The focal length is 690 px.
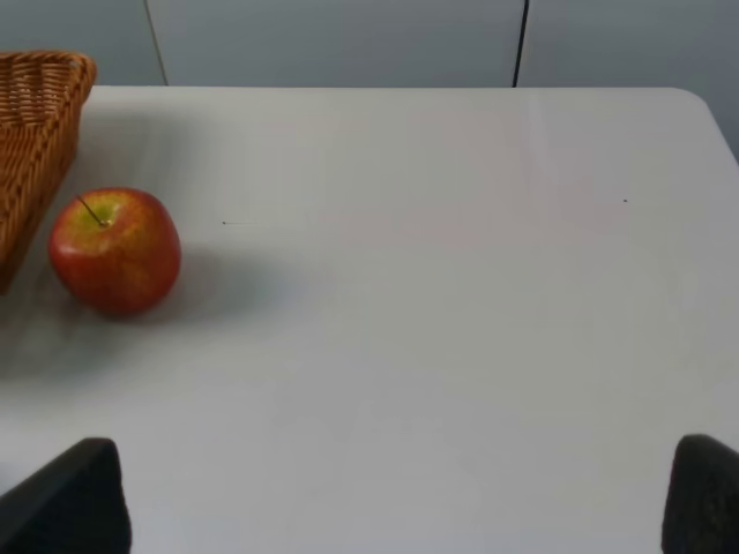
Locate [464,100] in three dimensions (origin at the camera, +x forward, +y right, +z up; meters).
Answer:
(0.644, 0.091, 0.166)

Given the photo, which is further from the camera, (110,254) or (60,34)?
(60,34)

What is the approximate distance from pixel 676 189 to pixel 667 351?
0.167 meters

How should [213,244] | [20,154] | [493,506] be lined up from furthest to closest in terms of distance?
1. [20,154]
2. [213,244]
3. [493,506]

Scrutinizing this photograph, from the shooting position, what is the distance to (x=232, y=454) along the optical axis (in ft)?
1.321

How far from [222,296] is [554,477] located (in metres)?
0.247

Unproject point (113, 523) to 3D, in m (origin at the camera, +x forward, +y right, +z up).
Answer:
(0.115, -0.041, -0.040)

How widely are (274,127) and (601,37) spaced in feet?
1.224

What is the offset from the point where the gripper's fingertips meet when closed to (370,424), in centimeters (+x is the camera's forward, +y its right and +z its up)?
(29.5, -0.3, -5.5)

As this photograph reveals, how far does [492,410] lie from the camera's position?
0.419 metres

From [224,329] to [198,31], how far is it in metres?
0.435

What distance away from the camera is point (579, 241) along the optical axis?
1.696ft

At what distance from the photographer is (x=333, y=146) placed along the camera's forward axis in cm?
60.0

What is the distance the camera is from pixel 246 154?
59.3 cm

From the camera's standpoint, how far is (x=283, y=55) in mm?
781

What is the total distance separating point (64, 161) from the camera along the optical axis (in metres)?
0.556

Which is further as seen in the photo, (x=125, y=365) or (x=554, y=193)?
(x=554, y=193)

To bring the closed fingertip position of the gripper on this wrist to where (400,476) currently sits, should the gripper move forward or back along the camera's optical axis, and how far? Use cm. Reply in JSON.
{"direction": "forward", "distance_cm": 27.2}

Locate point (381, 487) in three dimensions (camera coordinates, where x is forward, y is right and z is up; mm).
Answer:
(387, 8, -115)

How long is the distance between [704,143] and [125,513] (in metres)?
0.596

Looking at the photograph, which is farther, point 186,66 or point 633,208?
point 186,66

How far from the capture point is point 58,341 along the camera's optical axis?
460mm

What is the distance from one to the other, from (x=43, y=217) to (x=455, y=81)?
46.9 centimetres

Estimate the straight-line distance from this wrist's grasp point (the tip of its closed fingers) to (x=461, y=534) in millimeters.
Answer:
273

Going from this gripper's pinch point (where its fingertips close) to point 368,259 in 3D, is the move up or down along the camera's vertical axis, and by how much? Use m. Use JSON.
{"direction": "up", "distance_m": 0.047}

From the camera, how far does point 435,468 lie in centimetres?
39.5

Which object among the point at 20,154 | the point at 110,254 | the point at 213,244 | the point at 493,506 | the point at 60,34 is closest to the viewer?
the point at 493,506
